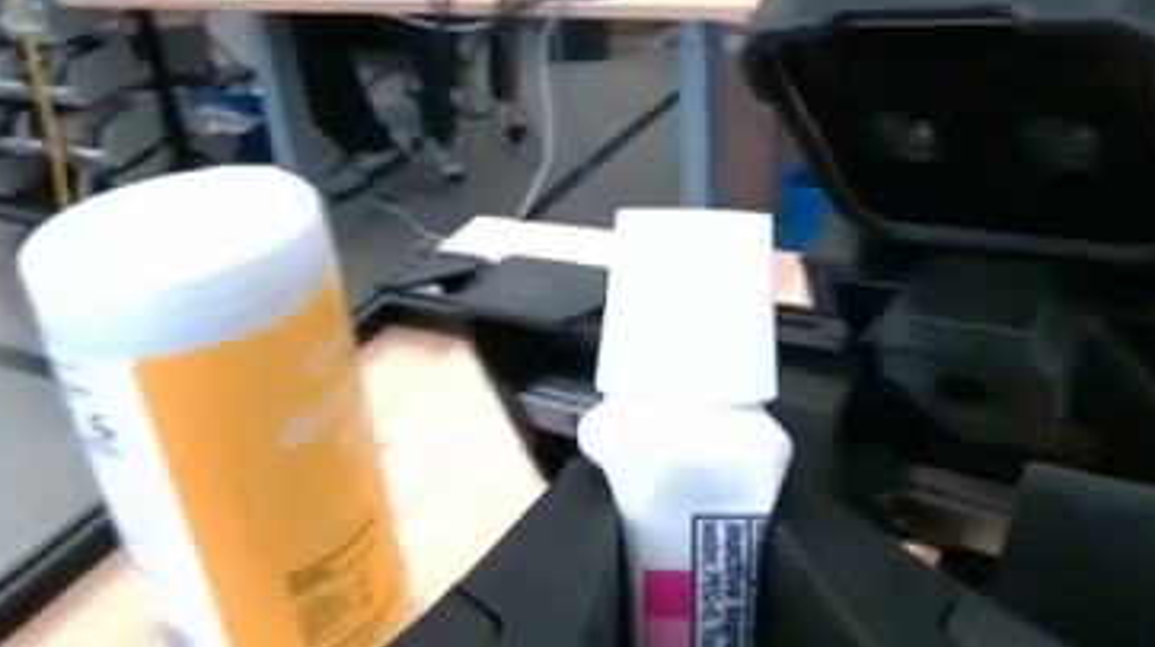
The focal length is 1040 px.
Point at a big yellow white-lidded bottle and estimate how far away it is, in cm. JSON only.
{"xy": [212, 457], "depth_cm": 36.6}
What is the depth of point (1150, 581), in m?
0.114
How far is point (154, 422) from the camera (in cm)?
35.5
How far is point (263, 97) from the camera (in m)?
3.071
